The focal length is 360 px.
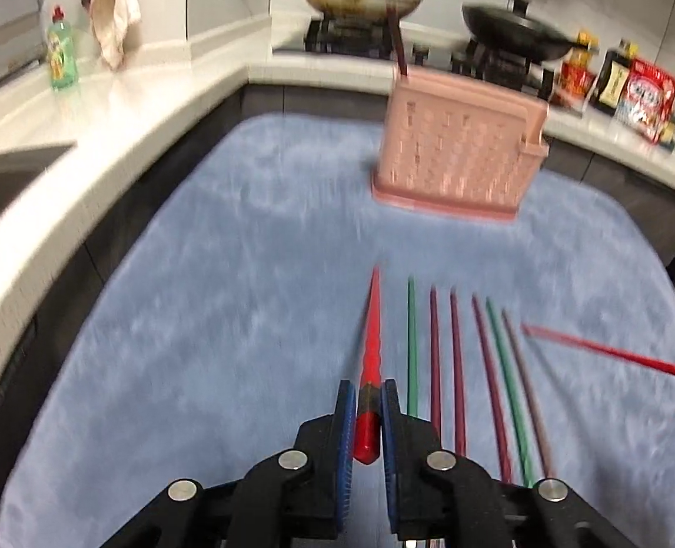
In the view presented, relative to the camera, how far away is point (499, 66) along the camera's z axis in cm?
79.7

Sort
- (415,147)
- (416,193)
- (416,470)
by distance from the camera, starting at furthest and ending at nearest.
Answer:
(416,193) > (415,147) > (416,470)

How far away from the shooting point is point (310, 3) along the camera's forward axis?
28.90 inches

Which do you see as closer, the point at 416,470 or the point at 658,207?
the point at 416,470

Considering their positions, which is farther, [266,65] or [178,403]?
[266,65]

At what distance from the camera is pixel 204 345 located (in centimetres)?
25.7

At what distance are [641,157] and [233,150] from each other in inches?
34.87

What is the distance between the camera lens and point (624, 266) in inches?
15.03

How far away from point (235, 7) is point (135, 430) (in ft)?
3.31

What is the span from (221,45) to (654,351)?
1031 millimetres

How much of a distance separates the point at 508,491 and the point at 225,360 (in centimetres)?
22.3

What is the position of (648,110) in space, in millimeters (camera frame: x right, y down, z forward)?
(931, -530, 715)

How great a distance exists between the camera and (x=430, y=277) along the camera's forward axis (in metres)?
0.33

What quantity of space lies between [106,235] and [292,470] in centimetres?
39.9

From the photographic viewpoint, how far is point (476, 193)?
0.38m

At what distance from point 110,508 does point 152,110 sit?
0.49 m

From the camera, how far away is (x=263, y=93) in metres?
0.69

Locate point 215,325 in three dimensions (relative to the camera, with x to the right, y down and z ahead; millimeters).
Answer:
(-96, 39, 270)

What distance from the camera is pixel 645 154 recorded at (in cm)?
62.3

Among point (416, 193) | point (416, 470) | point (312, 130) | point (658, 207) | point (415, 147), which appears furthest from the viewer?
point (658, 207)

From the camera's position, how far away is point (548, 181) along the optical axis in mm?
513

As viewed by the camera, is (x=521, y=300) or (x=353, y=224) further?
(x=353, y=224)

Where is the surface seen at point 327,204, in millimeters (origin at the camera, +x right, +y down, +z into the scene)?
(-11, -76, 389)
